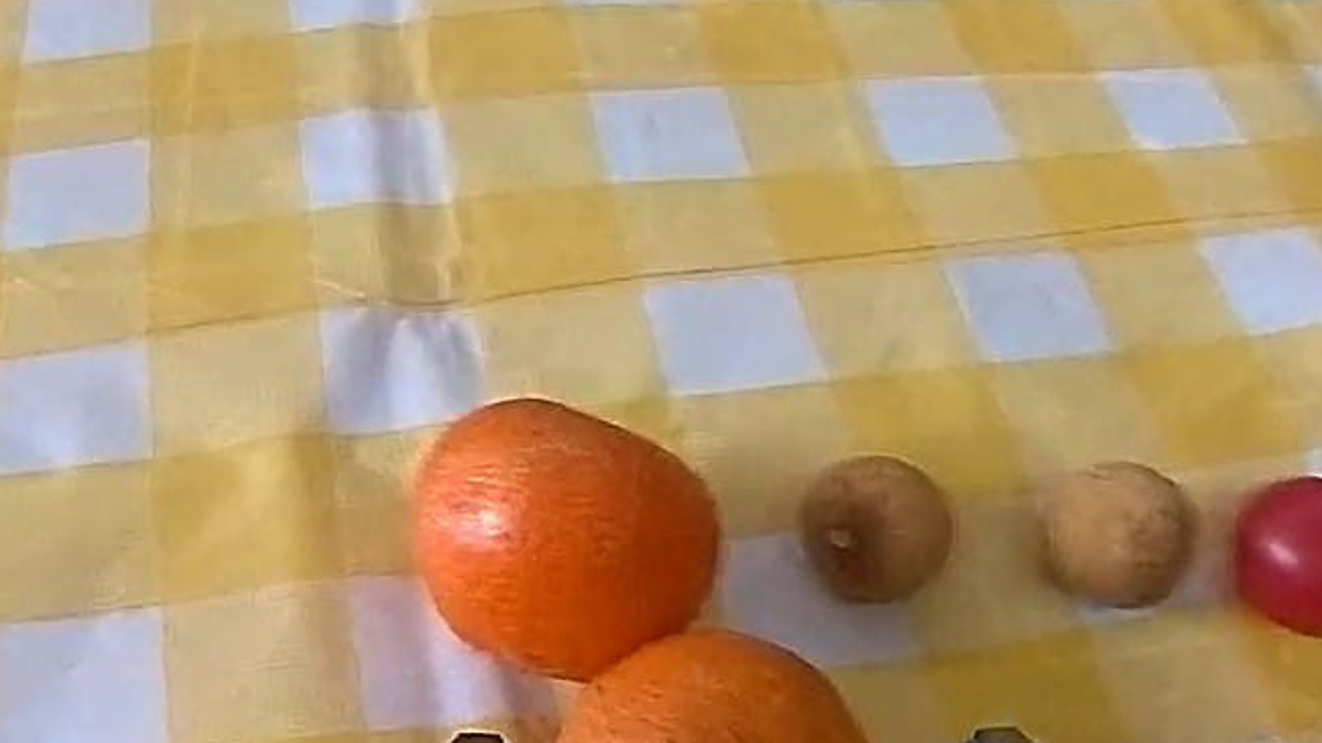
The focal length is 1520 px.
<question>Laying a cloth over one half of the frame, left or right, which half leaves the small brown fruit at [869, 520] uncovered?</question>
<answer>left</answer>
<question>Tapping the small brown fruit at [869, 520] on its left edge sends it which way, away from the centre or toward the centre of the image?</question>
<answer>away from the centre</answer>
